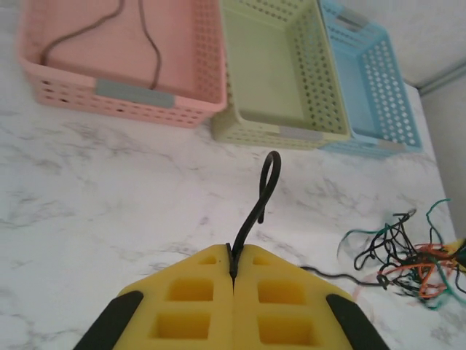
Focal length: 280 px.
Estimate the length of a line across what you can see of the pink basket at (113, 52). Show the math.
Real span ≈ 21.2 cm
Edges: (21, 63), (224, 63)
Span in the image = 224 − 21 = 203 px
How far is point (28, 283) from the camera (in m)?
0.268
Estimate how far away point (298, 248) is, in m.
0.432
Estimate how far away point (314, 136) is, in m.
0.400
